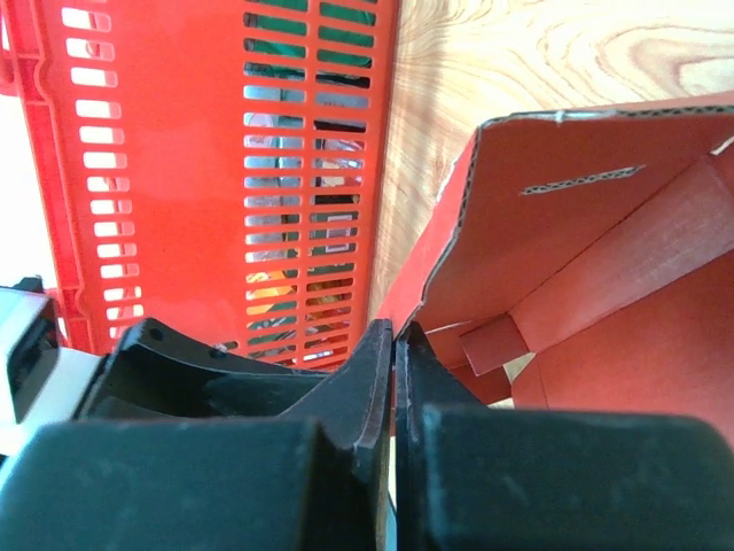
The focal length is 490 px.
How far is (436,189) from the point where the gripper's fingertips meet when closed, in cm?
18.5

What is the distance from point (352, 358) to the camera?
11.0 centimetres

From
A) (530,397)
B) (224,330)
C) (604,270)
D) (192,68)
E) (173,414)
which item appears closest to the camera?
(604,270)

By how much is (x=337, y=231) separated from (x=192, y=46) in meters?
0.171

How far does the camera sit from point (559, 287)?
0.568 ft

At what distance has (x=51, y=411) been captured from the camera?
217 mm

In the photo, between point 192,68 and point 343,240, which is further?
point 343,240

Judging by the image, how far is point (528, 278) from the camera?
0.536 ft

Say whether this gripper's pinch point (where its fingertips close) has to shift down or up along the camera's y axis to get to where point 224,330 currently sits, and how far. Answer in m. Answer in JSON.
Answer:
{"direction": "down", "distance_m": 0.027}

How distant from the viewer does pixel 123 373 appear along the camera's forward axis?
24.0cm

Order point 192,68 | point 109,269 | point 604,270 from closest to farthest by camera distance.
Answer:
point 604,270 < point 192,68 < point 109,269

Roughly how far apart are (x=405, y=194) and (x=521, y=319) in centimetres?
18.1

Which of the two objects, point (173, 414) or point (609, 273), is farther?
point (173, 414)

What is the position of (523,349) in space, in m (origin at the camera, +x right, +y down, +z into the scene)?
(0.069, 0.032, 0.213)

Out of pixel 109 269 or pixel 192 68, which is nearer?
pixel 192 68

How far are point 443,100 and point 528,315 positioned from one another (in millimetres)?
161

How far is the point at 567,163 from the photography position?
0.089 meters

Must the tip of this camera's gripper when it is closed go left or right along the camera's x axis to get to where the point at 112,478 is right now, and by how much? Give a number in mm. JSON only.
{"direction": "left", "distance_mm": 19}

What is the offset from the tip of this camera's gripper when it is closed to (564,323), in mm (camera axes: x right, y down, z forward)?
(74, 1, 34)

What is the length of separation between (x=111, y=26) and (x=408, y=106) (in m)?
0.189

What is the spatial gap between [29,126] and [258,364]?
0.192 metres

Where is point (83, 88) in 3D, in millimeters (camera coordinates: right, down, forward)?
(-169, -111, 300)

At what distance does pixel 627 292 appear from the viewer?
153 millimetres

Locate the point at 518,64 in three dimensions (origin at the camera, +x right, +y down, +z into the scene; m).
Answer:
(0.071, -0.099, 0.225)

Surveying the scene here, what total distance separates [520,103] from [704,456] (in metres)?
0.221

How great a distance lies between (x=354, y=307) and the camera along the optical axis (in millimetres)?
452

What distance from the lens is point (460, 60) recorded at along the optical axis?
0.276 meters
